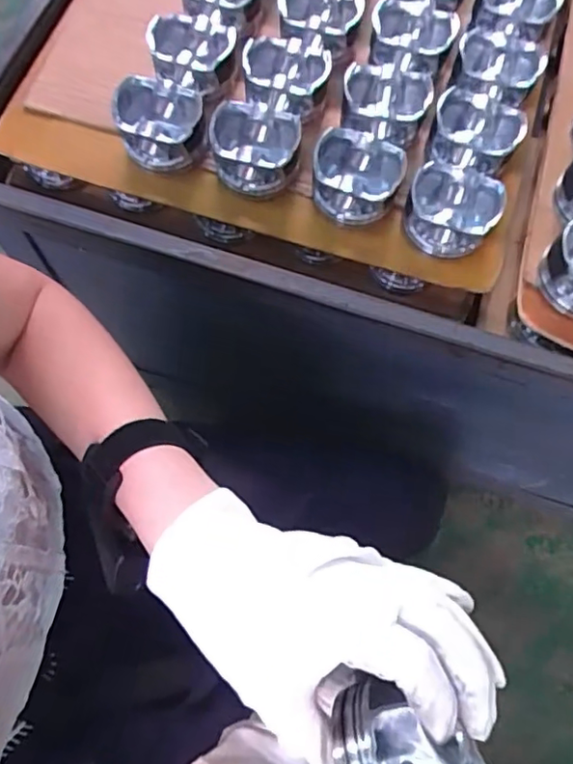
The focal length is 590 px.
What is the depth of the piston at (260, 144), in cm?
55.3
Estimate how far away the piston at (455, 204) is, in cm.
54.3
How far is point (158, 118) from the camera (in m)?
0.530
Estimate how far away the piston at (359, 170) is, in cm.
54.9
